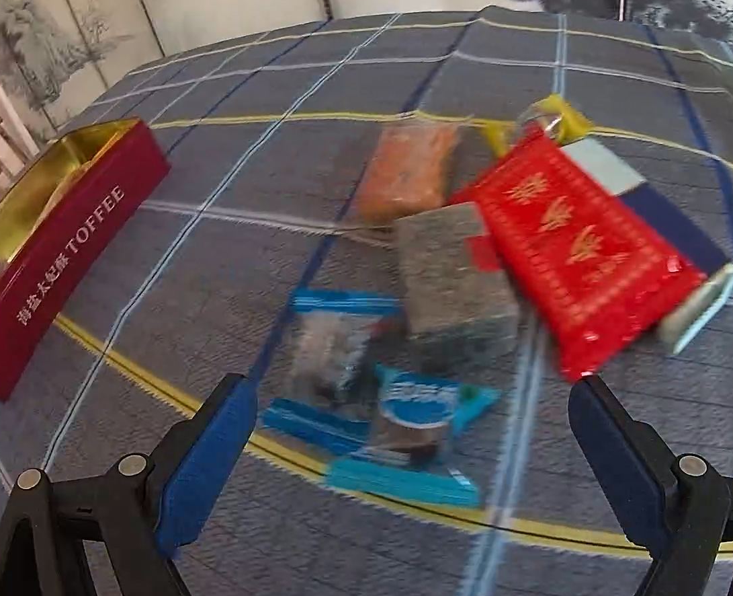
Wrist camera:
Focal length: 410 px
Relative to the camera, the spot at pixel (220,427) sits at a depth of 93mm.
A string stretched from the spot at pixel (220,427) to the spot at pixel (393,535) would measure 67mm.
From the lens, the spot at pixel (414,175) is about 191mm away.
The spot at pixel (257,239) appears at a camera distance of 219mm.
The spot at pixel (345,60) appears at a camera distance of 360mm.
Between the spot at pixel (393,535) and the spot at pixel (463,271), the lens is nearest to the spot at pixel (393,535).
